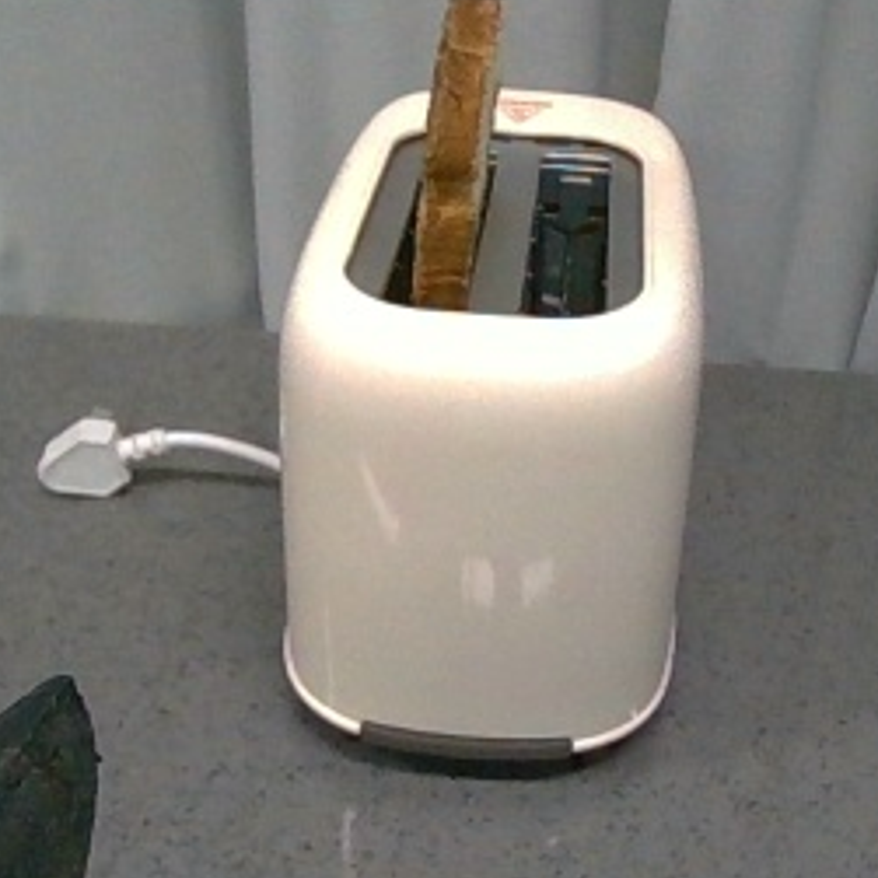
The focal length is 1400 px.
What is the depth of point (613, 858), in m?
0.44
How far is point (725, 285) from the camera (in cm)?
69.4
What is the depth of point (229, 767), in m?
0.47
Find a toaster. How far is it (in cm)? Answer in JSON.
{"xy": [484, 449], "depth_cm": 39.2}
